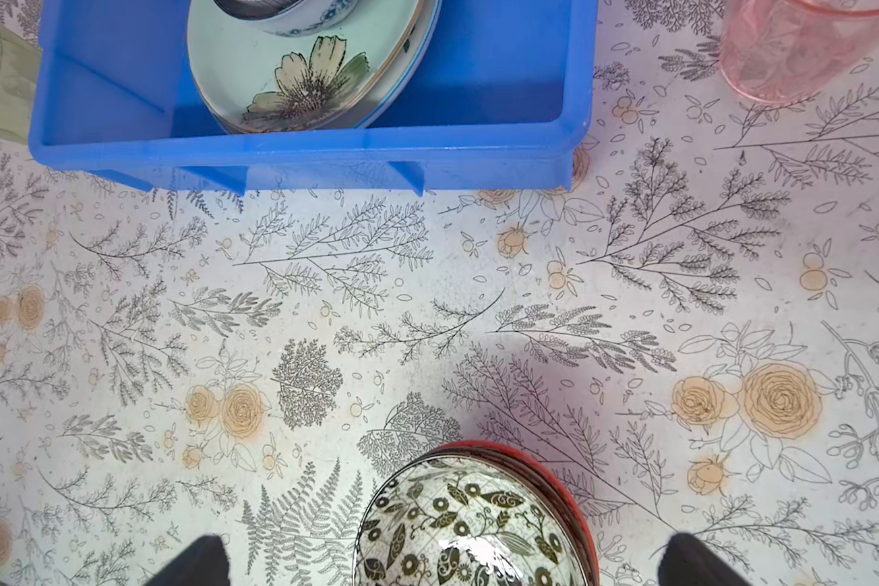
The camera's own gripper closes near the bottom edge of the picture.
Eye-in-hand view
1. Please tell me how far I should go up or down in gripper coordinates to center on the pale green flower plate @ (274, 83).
up: 74 millimetres
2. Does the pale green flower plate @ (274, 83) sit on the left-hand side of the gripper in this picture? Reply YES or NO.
YES
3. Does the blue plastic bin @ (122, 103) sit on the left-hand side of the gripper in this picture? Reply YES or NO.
YES
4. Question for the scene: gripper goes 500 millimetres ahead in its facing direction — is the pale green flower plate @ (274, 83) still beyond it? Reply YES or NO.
NO
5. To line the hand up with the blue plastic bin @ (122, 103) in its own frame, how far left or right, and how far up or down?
left: 247 millimetres and up: 60 millimetres
